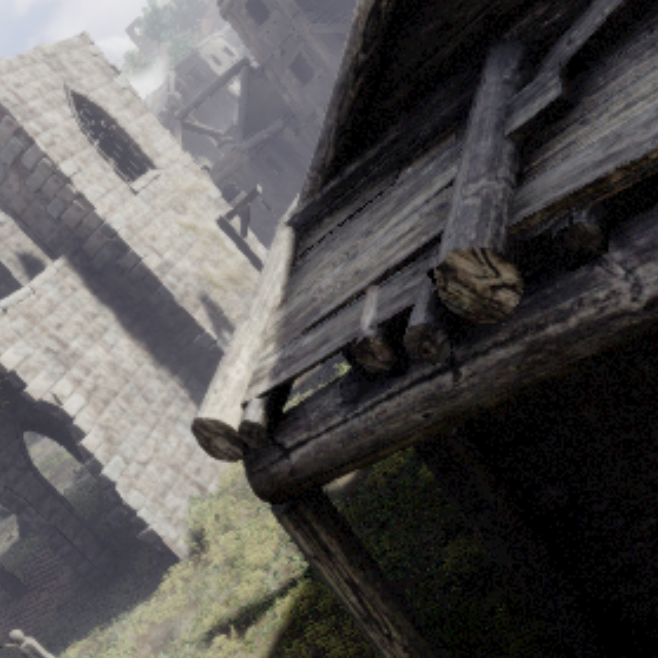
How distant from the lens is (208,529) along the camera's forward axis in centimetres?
1654

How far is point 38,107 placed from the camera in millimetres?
19578

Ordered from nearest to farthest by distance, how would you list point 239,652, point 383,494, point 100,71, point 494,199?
1. point 494,199
2. point 239,652
3. point 383,494
4. point 100,71

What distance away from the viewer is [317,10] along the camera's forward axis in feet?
110

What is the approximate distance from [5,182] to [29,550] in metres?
12.9

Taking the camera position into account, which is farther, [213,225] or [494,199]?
[213,225]

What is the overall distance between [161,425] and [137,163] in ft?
27.3

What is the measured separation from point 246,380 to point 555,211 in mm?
2450

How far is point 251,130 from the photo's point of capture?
36365 millimetres

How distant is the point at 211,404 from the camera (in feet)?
17.3

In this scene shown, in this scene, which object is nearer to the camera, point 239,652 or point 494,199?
point 494,199

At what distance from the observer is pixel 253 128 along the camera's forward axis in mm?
36633

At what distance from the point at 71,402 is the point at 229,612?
6.10 meters

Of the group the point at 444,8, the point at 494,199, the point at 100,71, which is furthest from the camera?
the point at 100,71

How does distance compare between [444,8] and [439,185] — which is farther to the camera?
[444,8]

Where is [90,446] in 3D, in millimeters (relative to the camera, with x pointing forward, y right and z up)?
(16134, -5347, -2619)

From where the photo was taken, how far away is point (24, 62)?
2017 cm

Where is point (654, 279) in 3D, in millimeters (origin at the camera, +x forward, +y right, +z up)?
(3655, 1377, 175)

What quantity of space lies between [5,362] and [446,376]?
1359cm

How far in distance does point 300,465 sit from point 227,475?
14.3 meters

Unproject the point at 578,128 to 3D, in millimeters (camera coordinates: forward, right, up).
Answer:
(4377, 1229, 975)

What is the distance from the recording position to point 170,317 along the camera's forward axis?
20.0 m

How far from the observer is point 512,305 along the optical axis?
4.02 metres
